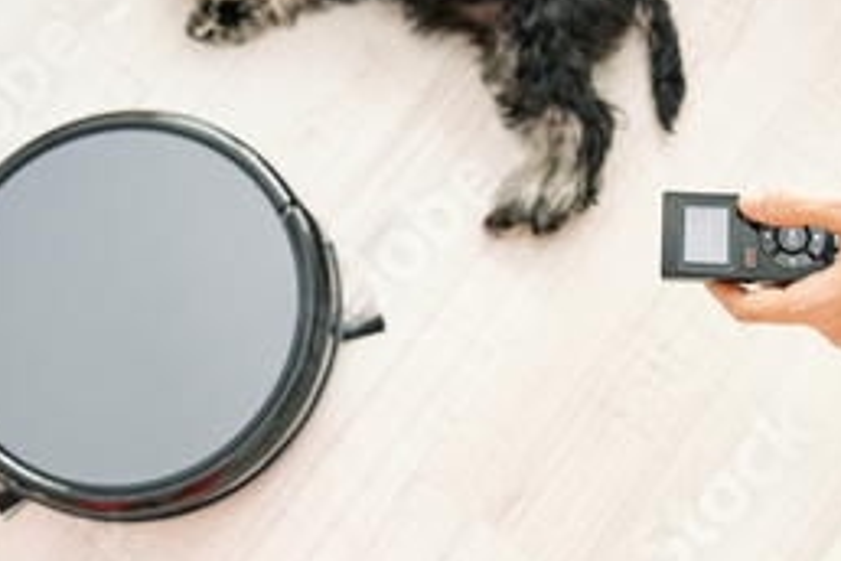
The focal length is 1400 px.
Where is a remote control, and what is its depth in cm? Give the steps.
Position in the image: (738, 242)
Endpoints: (666, 229), (832, 262)
Span in the image = √((832 - 666)² + (262 - 229)²) = 169 px
True span ≈ 11.1 cm
Depth = focal length · true span / span in the image = 1400 · 11.1 / 169 = 92.0 cm
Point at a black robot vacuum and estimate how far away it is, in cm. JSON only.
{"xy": [132, 318], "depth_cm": 106.4}
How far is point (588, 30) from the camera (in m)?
1.192
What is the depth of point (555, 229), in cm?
120.5
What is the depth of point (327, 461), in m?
1.183
